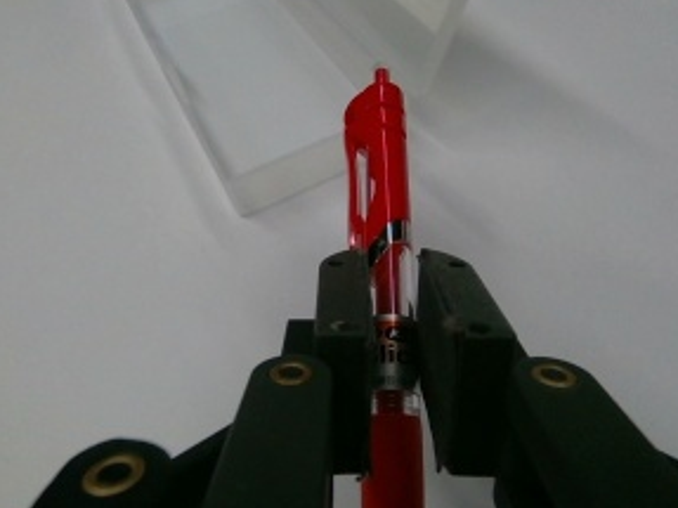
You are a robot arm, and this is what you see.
(1) quick q: the red pen near (379, 192) under 4 cm from the cam?
Solution: no
(2) quick q: pixel (587, 1) under 11 cm from the cam?
Solution: no
(3) quick q: pixel (192, 412) under 7 cm from the cam?
Solution: no
(4) quick q: pixel (603, 504) under 7 cm from the cam?
Solution: yes
(5) quick q: pixel (138, 116) under 43 cm from the cam?
Solution: yes
(6) quick q: pixel (239, 43) under 15 cm from the cam?
Solution: no
(7) Estimate depth: pixel (237, 38). Give it in cm. A rough figure will do.
Solution: 24 cm
(8) From this vantage point, how far off is pixel (431, 202)? Give it in cm. A rough figure will do.
Solution: 18 cm
